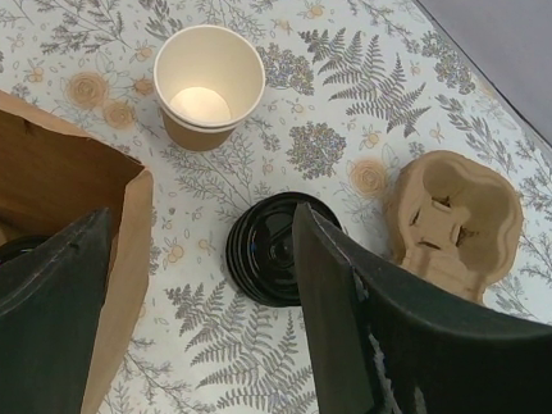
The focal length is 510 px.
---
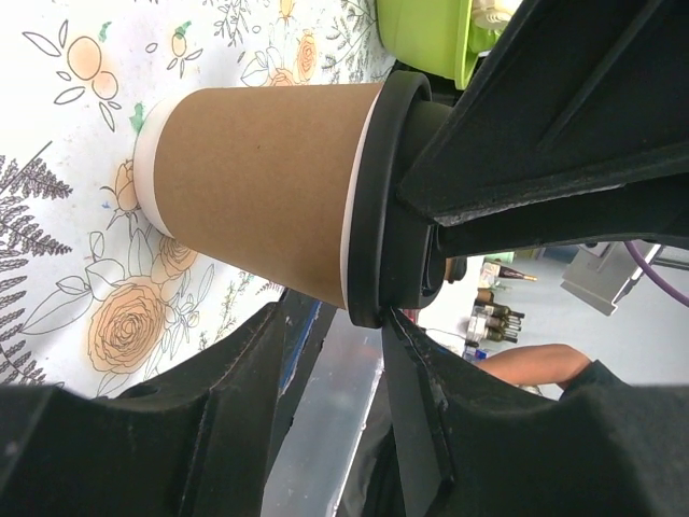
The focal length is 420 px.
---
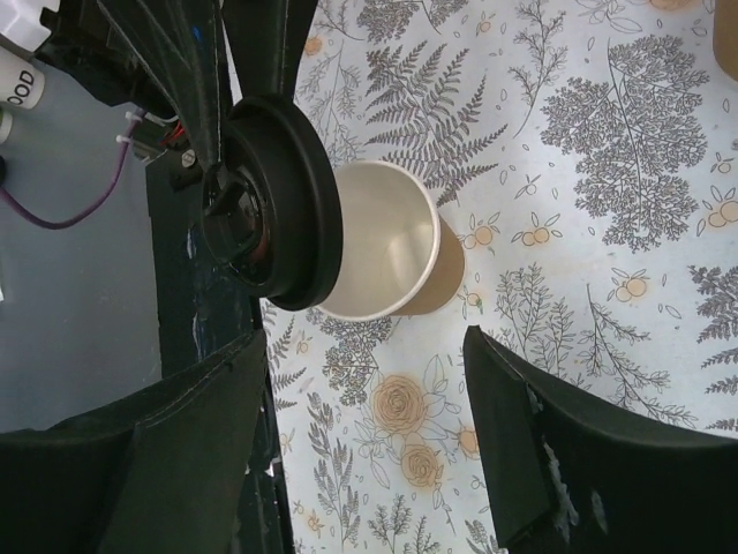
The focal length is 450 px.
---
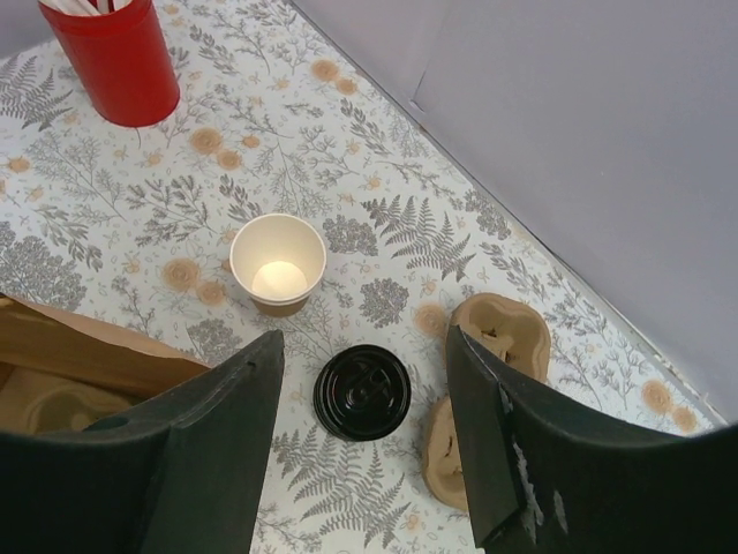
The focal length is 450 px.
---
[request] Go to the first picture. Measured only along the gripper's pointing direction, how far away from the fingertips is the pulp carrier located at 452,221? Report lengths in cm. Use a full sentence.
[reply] Along the gripper's pointing direction, the pulp carrier located at 452,221 lies ahead of the fingertips by 17.1 cm.
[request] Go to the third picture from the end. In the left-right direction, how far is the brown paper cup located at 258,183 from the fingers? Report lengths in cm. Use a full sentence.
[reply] Centering the tool tip on the brown paper cup located at 258,183 calls for a sideways translation of 2.3 cm to the left.
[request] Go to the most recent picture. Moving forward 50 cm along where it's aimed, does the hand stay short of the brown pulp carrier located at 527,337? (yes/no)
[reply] No.
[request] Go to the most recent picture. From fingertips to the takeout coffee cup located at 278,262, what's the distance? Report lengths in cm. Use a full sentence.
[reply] Measured from the fingertips, the takeout coffee cup located at 278,262 is 37.3 cm away.
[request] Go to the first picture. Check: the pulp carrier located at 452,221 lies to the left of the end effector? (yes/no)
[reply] No.
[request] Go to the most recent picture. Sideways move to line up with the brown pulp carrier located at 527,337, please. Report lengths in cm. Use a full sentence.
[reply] To be in line with the brown pulp carrier located at 527,337, the fingertips should slide 17.2 cm to the right.
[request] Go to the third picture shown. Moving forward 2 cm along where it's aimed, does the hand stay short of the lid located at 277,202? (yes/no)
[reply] Yes.
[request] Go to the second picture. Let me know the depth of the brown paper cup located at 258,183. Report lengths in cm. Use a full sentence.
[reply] By my estimate, the brown paper cup located at 258,183 is 13.1 cm from the camera.
